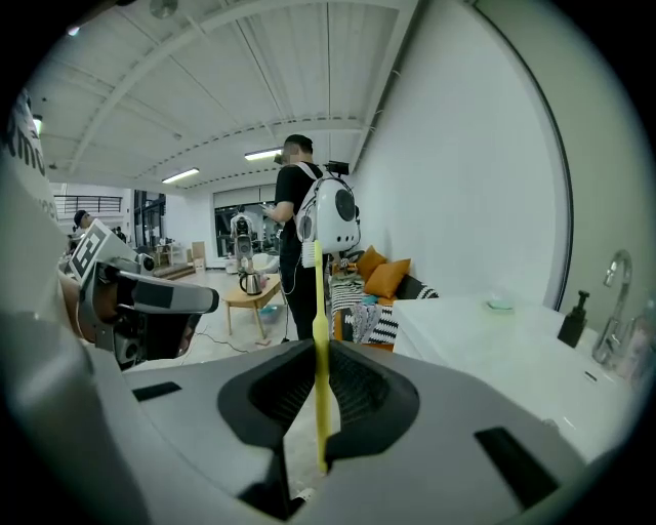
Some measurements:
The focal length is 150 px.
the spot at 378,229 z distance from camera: 210.6 centimetres
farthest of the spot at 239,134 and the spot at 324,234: the spot at 239,134
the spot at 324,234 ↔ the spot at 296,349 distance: 68.5 centimetres
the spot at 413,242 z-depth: 119.7 centimetres
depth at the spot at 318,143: 261.7 centimetres
